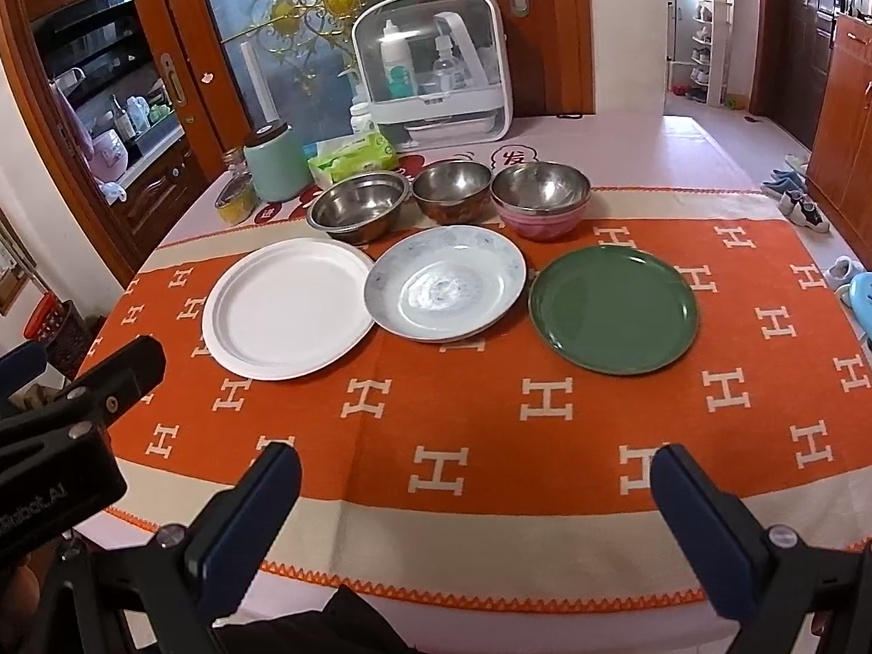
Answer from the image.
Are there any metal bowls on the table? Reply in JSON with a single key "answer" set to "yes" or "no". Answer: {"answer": "yes"}
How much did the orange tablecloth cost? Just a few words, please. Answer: Can't tell from the photo.
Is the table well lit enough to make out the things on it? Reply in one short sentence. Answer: Yes, the light is good enough to see the items on the table clearly.
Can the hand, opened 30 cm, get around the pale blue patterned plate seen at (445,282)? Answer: Yes.
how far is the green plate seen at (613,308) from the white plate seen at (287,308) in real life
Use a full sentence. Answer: A string stretched from the white plate seen at (287,308) to the green plate seen at (613,308) would measure 37.5 cm.
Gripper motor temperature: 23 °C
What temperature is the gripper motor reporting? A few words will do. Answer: 23 °C
